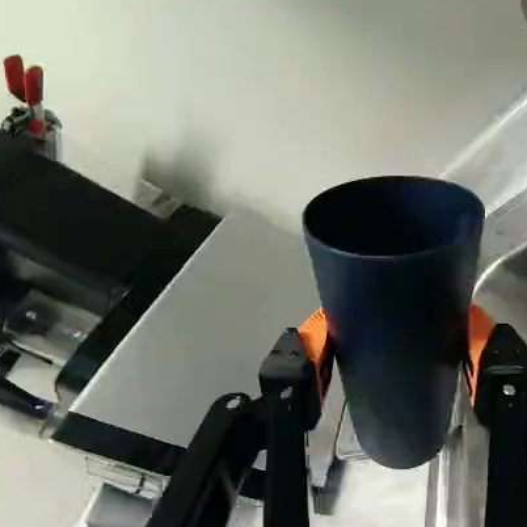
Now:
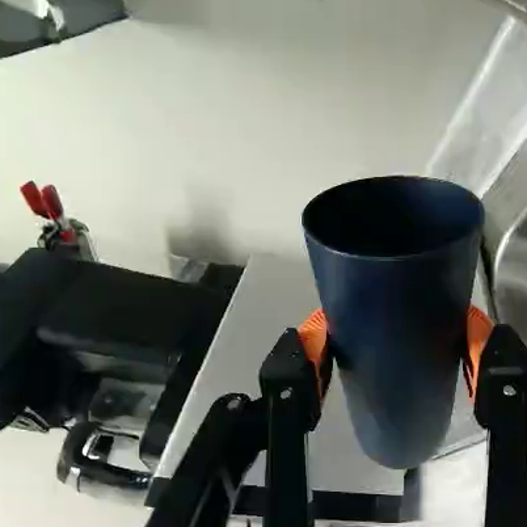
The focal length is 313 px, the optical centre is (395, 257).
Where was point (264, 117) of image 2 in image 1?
[292, 74]
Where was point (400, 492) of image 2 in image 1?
[323, 485]
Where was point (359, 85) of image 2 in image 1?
[398, 78]
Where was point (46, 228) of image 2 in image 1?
[16, 111]
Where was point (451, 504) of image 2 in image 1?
[370, 506]
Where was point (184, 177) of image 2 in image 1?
[184, 106]
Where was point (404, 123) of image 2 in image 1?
[427, 129]
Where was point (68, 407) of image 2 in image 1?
out of view
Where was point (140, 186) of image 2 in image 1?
[133, 100]
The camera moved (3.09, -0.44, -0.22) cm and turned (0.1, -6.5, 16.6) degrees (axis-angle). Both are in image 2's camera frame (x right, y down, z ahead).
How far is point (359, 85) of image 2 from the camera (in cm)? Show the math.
Same point in image 1: (398, 78)
Lens distortion: small
Corrected for the turn = (398, 78) rotated by (-0.1, 6.5, -16.6) degrees = (382, 81)
Disparity in x = 382 - 359 = 23 px
Pixels from centre = 382 - 395 = -13 px
Depth = (focal length · move right - pixels from centre · move ahead) / disparity = (313 · 3.09 - (-13) · (-0.22)) / 23 = (967.17 - 2.86) / 23 = 964.31 / 23 = 41.9 cm
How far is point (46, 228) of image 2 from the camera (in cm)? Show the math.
Same point in image 1: (16, 111)
Lens distortion: too large to triangulate
Depth ≈ 46.8 cm
